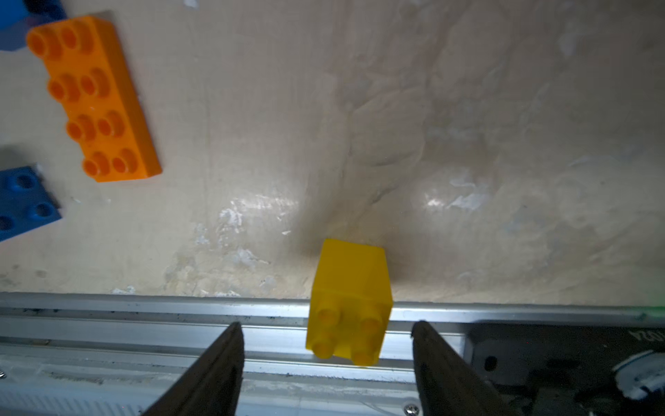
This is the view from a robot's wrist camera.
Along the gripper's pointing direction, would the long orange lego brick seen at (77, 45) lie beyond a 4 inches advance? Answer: No.
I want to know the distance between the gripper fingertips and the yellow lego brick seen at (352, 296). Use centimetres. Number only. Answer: 2.0
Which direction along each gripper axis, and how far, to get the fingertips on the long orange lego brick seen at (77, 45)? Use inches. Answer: left by 4.2, up by 3.9, forward by 2.0
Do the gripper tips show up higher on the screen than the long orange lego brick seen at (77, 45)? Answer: No.
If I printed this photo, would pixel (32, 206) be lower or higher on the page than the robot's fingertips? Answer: Higher.
